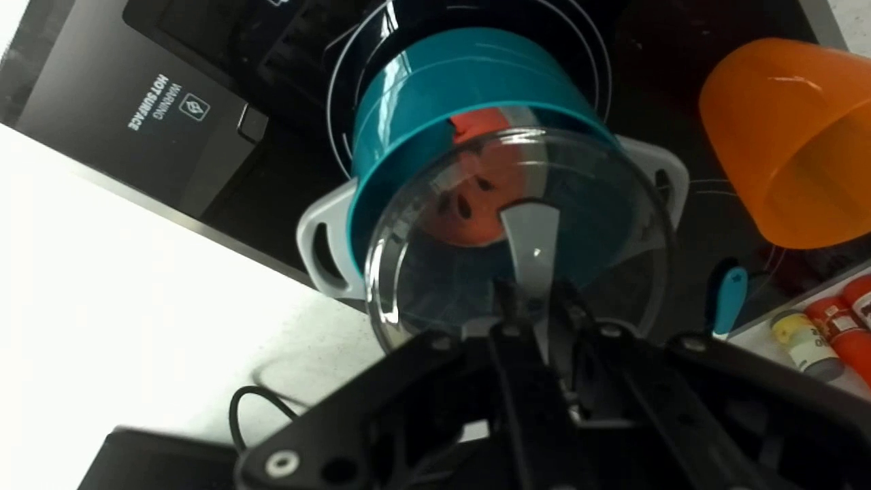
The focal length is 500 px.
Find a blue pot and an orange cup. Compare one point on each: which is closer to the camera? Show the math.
Blue pot: at (470, 75), depth ≈ 17.4 cm
Orange cup: at (768, 122), depth ≈ 20.4 cm
Compare the depths: 17.4 < 20.4
Answer: blue pot
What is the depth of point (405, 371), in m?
0.109
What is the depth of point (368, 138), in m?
0.189
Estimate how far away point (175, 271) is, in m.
0.313
